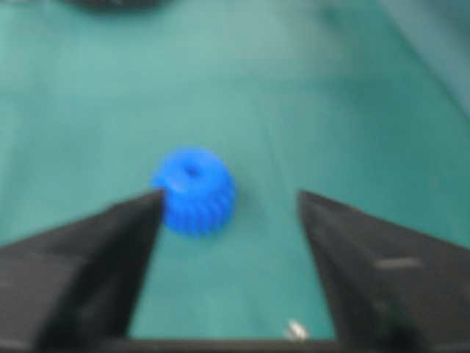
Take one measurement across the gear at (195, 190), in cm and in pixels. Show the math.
True span ≈ 7.3 cm
Edge pixels: (182, 148), (209, 234)
Apparent span = √((209 − 182)² + (234 − 148)²) = 90 px
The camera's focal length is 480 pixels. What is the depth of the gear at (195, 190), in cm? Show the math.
Depth = focal length × true span ÷ apparent span = 480 × 7.3 ÷ 90 = 38.9 cm
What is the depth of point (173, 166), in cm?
37.2
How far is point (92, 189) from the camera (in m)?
0.411
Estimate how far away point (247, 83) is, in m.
0.530
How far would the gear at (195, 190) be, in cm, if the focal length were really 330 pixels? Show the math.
Depth = focal length × true span ÷ apparent span = 330 × 7.3 ÷ 90 = 26.8 cm
